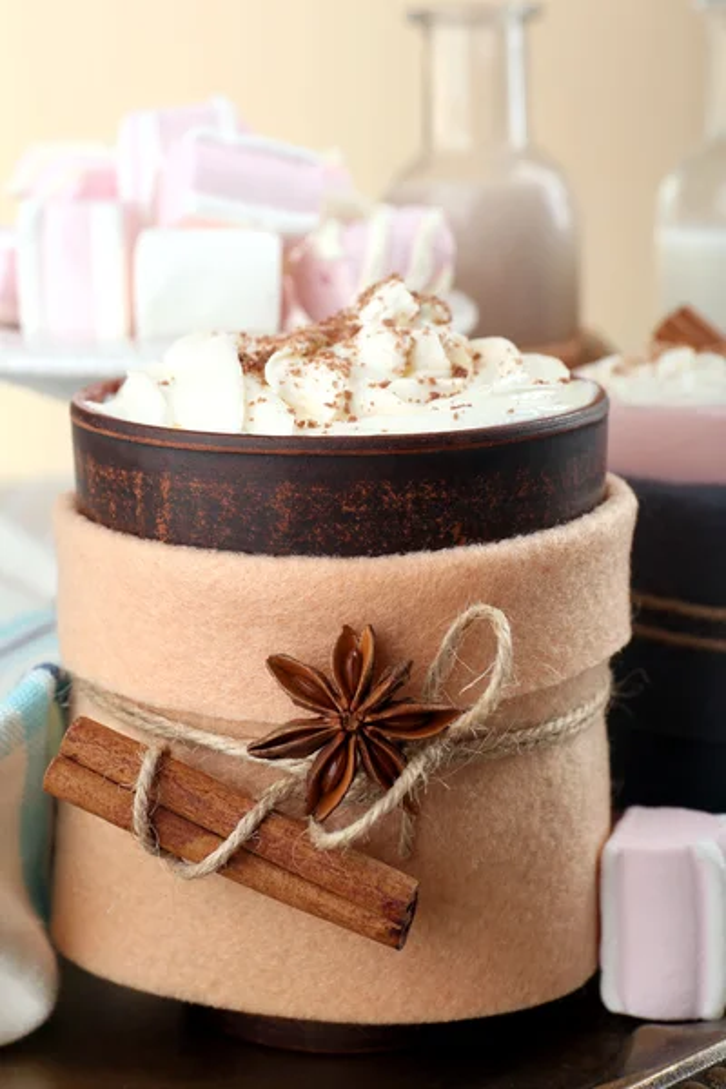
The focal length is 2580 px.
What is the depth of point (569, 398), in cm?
40.0
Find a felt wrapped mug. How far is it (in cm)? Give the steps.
Pixel: (294, 598)
Endpoints: (327, 440), (387, 1044)
Apparent size = √((387 - 327)² + (1044 - 440)²) = 607 px
Physical size ≈ 9.2 cm
Depth = focal length × physical size / apparent size = 2580 × 9.2 / 607 = 39.1 cm
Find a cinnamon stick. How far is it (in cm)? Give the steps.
Pixel: (216, 817)
Endpoints: (60, 752), (409, 919)
Apparent size = √((409 - 60)² + (919 - 752)²) = 387 px
Physical size ≈ 5.7 cm
Depth = focal length × physical size / apparent size = 2580 × 5.7 / 387 = 38.0 cm
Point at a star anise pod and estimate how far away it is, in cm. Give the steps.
Pixel: (349, 721)
Endpoints: (267, 759), (409, 676)
Apparent size = √((409 - 267)² + (759 - 676)²) = 164 px
Physical size ≈ 2.4 cm
Depth = focal length × physical size / apparent size = 2580 × 2.4 / 164 = 37.8 cm
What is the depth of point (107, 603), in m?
0.392
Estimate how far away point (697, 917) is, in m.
0.410
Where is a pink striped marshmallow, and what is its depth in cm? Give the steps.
Pixel: (244, 184)
Endpoints: (162, 178), (338, 186)
Apparent size = √((338 - 162)² + (186 - 178)²) = 176 px
Physical size ≈ 3.6 cm
Depth = focal length × physical size / apparent size = 2580 × 3.6 / 176 = 52.8 cm
